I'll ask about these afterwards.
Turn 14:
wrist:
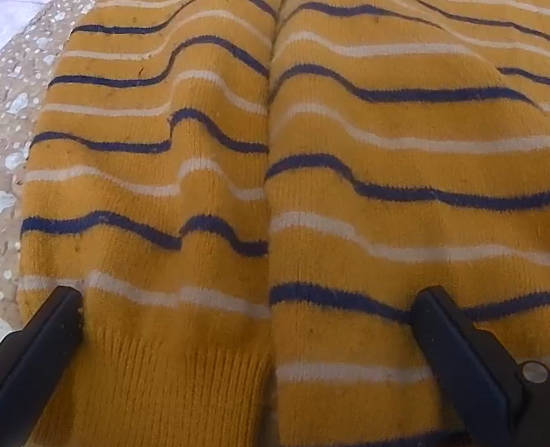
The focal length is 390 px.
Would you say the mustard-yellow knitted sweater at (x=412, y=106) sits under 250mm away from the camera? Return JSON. {"value": true}
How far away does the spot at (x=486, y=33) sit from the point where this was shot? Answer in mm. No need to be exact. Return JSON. {"value_mm": 159}
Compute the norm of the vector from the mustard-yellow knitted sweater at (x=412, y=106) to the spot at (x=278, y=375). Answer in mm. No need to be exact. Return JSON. {"value_mm": 98}
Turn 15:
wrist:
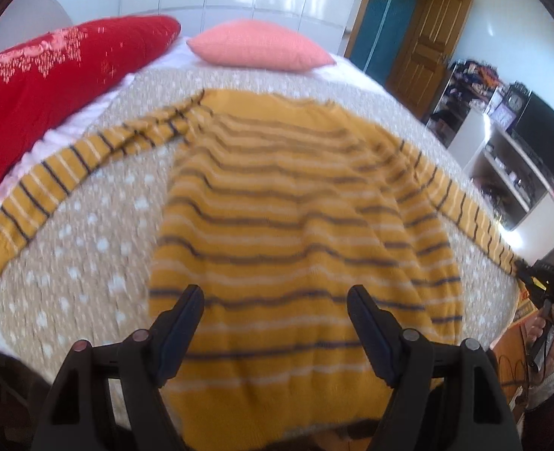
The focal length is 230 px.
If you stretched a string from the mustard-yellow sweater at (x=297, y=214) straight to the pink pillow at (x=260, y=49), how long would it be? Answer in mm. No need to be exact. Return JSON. {"value_mm": 551}
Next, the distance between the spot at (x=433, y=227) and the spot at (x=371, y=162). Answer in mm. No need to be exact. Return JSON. {"value_mm": 127}
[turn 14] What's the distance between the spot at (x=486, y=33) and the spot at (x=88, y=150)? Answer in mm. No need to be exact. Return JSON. {"value_mm": 197}
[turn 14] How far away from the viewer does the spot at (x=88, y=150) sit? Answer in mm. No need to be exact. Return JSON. {"value_mm": 133}
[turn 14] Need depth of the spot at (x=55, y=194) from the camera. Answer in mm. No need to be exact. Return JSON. {"value_mm": 119}
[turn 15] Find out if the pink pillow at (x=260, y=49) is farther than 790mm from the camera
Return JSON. {"value": false}
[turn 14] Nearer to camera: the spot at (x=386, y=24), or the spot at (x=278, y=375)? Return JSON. {"value": "spot at (x=278, y=375)"}
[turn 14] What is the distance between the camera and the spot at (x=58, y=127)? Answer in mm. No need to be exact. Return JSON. {"value_mm": 138}
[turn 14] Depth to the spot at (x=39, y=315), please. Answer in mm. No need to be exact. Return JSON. {"value_mm": 84}
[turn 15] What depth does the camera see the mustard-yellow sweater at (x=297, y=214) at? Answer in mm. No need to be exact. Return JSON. {"value_mm": 219}
